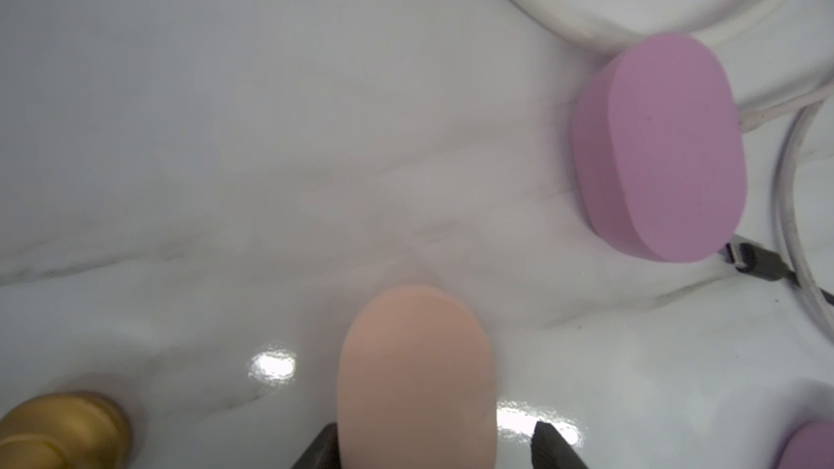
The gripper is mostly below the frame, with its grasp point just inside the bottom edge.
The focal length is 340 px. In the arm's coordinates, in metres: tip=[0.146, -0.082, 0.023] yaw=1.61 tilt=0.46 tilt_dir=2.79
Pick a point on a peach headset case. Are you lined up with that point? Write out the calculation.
Peach headset case: at (417, 418)
Where the gripper would land: (441, 444)
Error right in the picture: about -0.008 m
Error up in the picture: about 0.013 m
Picture right, in the arm's axes = (cos(yaw), sin(yaw)) = (cos(1.61), sin(1.61)) = (-0.039, 0.999)
Picture up, in the arm's axes = (-sin(yaw), cos(yaw)) = (-0.999, -0.039)
Move = error right * picture right + error up * picture up = -0.008 * (-0.039, 0.999) + 0.013 * (-0.999, -0.039) = (-0.013, -0.008) m
New position = tip + move = (0.146, -0.082) + (-0.013, -0.008) = (0.133, -0.090) m
Distance to move = sqrt((-0.013)^2 + (-0.008)^2) = 0.015 m
Lined up (within 0.02 m)? 0.015 < 0.02, so yes
